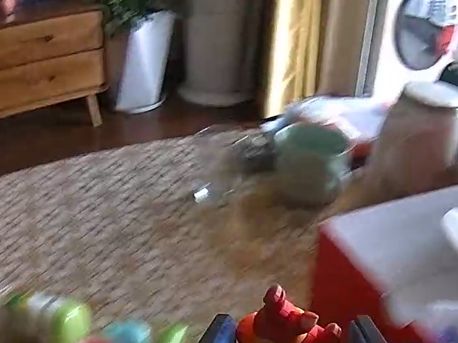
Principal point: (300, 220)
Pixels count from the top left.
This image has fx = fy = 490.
[request] What would the coordinates of the small red figure keychain be in the camera's reference frame (x right, y up, z backward), in centimetres?
[reply] (-0.2, -3.7, -14.1)
[request] position of the green mug wrt camera, x right, y up, z backward, units centimetres?
[reply] (2.3, 5.7, -53.5)
